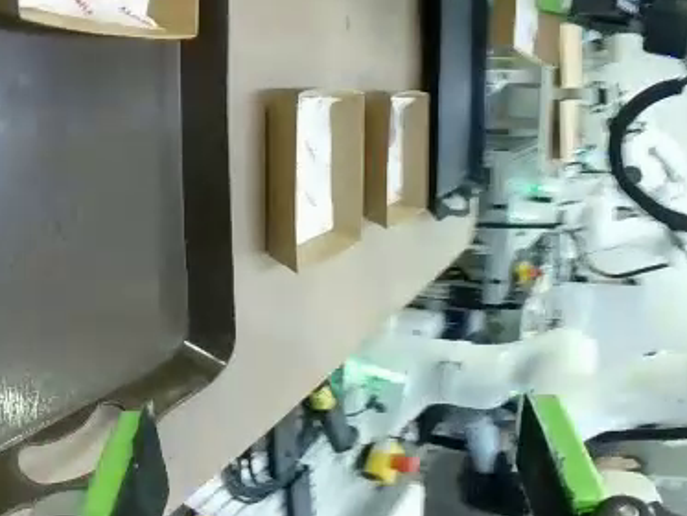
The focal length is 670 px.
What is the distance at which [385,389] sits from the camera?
44.53 inches

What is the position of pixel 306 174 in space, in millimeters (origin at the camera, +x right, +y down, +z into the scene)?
(-33, -74, 590)

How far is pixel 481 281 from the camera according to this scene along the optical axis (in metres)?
2.65

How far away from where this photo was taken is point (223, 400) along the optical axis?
50.3 cm

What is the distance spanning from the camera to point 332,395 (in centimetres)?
97.7

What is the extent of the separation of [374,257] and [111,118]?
448 millimetres

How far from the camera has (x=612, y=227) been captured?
2.55 m

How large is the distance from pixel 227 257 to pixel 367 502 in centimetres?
98.4

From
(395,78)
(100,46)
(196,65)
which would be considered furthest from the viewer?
(395,78)

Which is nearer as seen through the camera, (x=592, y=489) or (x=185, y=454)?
(x=592, y=489)

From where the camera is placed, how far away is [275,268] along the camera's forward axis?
560 mm

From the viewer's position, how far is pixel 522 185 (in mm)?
2747

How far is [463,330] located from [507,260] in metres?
0.48

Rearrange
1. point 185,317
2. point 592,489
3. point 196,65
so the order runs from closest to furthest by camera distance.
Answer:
point 592,489, point 196,65, point 185,317

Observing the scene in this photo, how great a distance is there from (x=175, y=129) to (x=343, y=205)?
10.25 inches

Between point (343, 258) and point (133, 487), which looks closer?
point (133, 487)

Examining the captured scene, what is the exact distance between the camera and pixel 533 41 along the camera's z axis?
62.7 centimetres

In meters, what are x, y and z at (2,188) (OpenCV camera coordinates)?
(-0.164, -0.030, 0.292)

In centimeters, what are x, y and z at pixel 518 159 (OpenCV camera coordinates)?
(73.6, -40.8, 271.7)

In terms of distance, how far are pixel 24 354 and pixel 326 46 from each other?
0.40 meters

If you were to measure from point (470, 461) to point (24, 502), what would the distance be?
324.1 centimetres

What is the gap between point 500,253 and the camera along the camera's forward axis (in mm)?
2576

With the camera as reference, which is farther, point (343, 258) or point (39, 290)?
point (343, 258)
